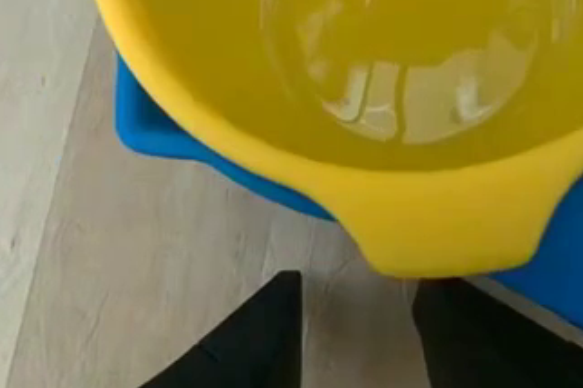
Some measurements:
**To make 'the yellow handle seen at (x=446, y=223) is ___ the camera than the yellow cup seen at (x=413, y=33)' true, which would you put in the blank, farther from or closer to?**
closer to

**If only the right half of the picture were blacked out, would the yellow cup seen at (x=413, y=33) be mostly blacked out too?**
yes

